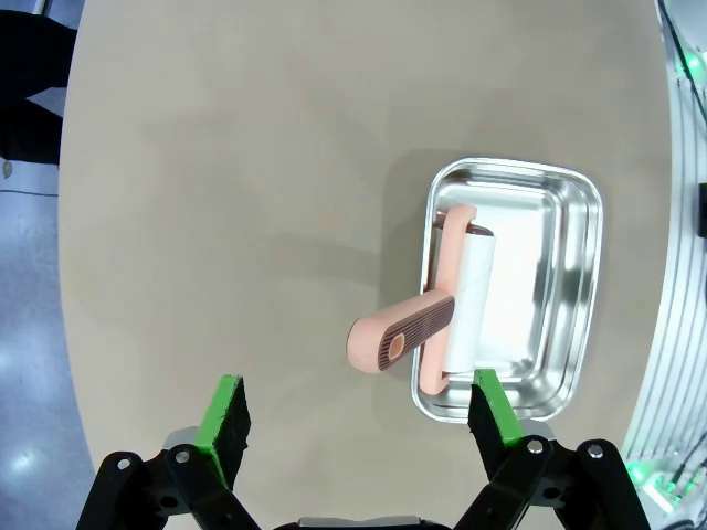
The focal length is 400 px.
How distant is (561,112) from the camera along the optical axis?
282 mm

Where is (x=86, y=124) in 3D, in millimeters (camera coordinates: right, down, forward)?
(-253, -140, 307)

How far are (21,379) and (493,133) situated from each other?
201.2 cm

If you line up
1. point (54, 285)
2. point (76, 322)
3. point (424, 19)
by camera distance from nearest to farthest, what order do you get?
point (424, 19)
point (76, 322)
point (54, 285)

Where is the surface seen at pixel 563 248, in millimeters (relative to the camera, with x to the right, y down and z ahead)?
(169, -17, 290)

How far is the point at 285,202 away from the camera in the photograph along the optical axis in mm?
308

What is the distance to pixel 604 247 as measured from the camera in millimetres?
297

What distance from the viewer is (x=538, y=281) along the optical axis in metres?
0.304

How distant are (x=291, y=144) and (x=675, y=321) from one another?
56.2 centimetres

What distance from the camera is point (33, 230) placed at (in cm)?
120.6

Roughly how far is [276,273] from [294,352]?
68 millimetres

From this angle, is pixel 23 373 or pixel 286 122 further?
pixel 23 373

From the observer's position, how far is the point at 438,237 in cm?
26.5

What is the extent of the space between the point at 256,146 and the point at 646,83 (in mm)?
357

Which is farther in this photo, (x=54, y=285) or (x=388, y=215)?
(x=54, y=285)

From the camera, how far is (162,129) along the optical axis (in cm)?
30.4

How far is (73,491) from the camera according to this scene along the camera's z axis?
143.7 cm

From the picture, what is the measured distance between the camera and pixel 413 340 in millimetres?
185

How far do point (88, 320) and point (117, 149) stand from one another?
0.169 meters

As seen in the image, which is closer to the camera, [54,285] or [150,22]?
[150,22]

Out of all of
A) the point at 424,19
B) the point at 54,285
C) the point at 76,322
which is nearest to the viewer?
the point at 424,19

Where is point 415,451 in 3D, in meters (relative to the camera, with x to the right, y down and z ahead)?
(0.058, 0.163, 0.335)

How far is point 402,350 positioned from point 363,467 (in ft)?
0.730
